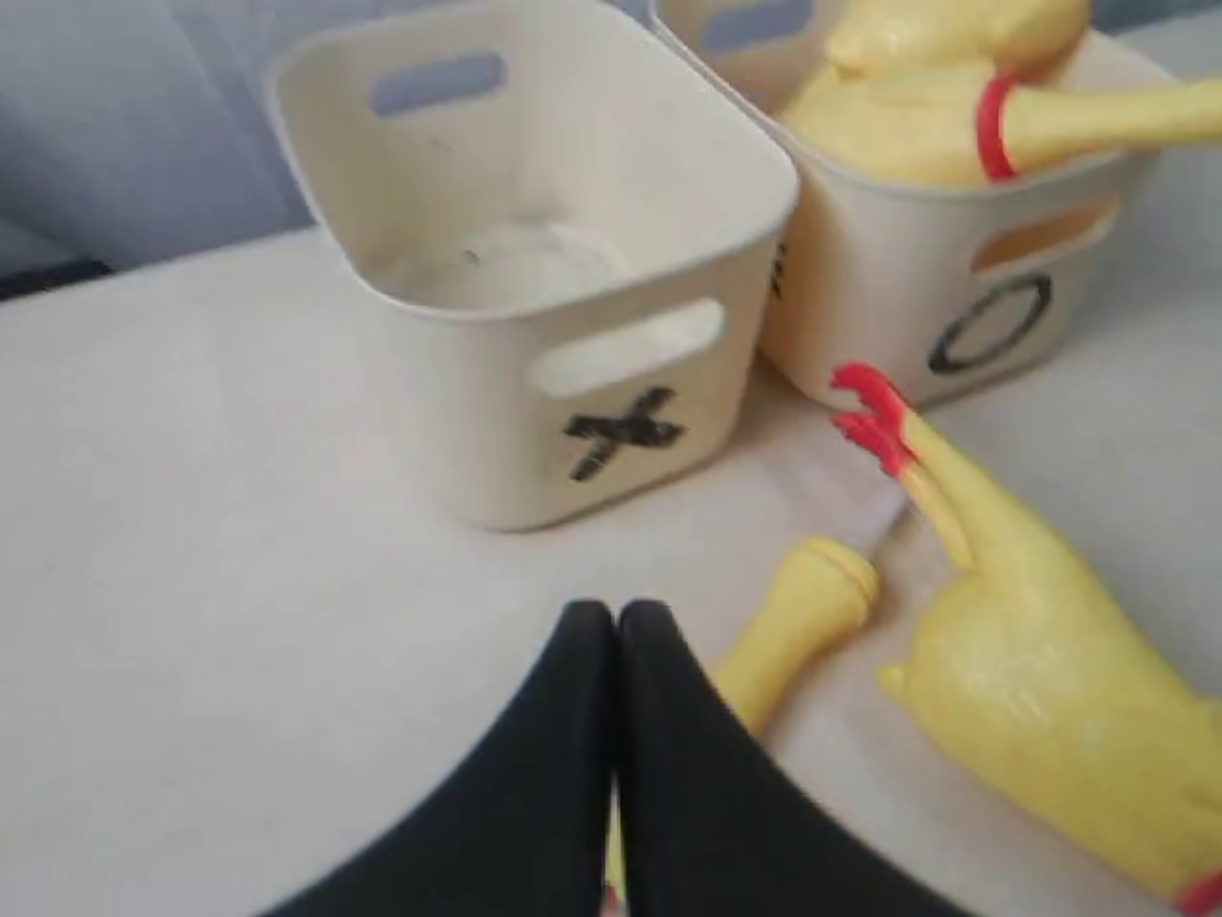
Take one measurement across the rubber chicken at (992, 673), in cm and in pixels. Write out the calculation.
Real span ≈ 7.4 cm
Endpoints: (932, 734), (1093, 573)
Span in pixels = √((1093 - 932)² + (734 - 573)²) = 228 px
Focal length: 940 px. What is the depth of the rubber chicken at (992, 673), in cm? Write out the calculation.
Distance from the camera = focal length · real span / span in pixels = 940 · 7.4 / 228 = 30.5 cm
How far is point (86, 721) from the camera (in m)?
0.362
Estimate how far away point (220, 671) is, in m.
0.375
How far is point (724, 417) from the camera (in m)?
0.421
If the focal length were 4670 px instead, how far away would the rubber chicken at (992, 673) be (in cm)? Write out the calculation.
Distance from the camera = focal length · real span / span in pixels = 4670 · 7.4 / 228 = 151.6 cm
